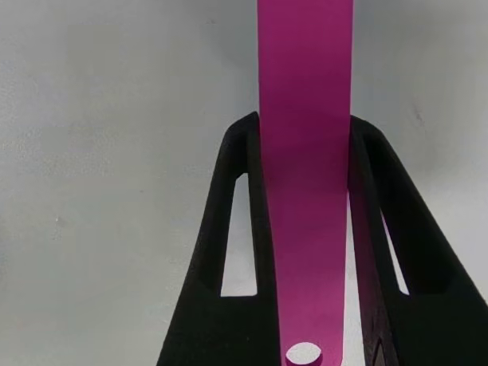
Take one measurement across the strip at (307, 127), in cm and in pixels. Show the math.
Physical size ≈ 1.9 cm
Edges: (261, 127), (348, 127)
Apparent size = 348 − 261 = 87 px
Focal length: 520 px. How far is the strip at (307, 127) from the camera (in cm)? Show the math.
Distance from the camera = focal length × physical size / apparent size = 520 × 1.9 / 87 = 11.4 cm
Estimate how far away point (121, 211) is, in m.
0.147
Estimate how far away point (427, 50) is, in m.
0.136
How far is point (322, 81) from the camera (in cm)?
10.9
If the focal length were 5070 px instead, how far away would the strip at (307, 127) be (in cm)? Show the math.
Distance from the camera = focal length × physical size / apparent size = 5070 × 1.9 / 87 = 110.7 cm
